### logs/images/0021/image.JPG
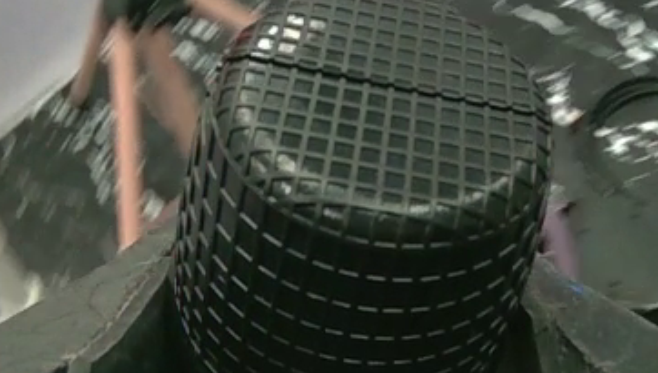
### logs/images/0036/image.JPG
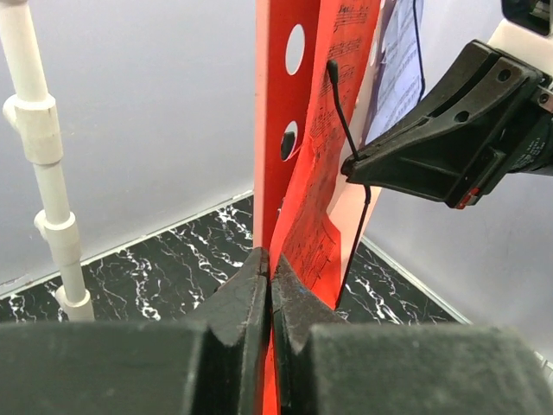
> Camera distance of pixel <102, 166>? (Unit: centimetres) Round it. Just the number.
71
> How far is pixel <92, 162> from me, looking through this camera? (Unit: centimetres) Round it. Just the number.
69
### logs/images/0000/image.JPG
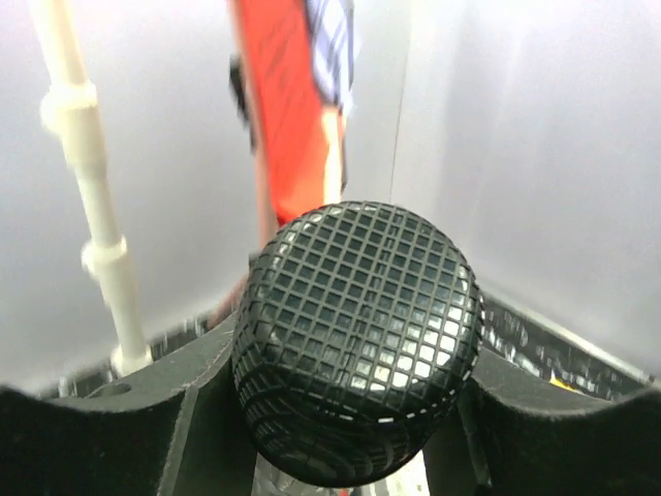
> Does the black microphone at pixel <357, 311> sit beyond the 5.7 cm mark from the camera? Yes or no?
yes
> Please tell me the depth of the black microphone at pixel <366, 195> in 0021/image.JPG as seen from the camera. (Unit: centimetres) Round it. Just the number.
8
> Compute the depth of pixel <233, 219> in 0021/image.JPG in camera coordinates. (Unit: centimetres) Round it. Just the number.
8
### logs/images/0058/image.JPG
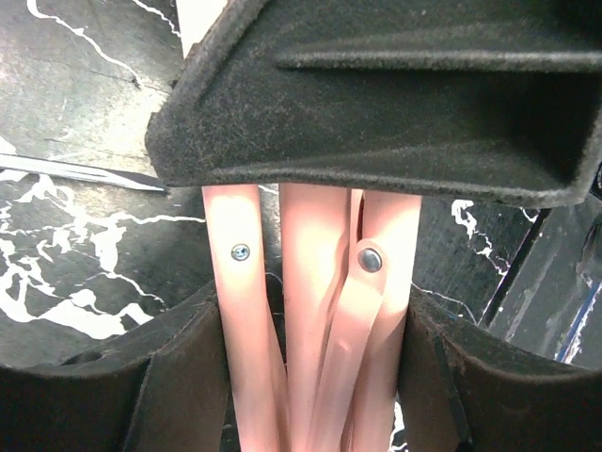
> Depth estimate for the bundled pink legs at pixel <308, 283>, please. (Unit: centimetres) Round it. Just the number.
10
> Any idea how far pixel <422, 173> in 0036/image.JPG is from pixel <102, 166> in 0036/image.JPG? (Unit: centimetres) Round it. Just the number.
62
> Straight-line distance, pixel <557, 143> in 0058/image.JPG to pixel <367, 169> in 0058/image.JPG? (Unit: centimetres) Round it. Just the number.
3
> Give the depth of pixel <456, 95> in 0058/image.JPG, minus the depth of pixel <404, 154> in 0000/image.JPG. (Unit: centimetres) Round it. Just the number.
-98
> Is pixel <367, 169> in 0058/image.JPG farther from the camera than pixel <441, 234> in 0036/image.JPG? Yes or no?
no
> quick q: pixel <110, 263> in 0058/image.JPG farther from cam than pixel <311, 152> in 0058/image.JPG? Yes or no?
yes
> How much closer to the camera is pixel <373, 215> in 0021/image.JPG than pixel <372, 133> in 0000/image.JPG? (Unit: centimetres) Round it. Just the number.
92
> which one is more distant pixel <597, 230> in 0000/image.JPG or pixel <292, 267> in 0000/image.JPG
pixel <597, 230> in 0000/image.JPG
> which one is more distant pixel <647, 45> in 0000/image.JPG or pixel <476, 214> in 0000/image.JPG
pixel <476, 214> in 0000/image.JPG
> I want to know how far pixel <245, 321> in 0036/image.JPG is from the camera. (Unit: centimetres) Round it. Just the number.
8
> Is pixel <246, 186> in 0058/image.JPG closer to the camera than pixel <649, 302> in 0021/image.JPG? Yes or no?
yes
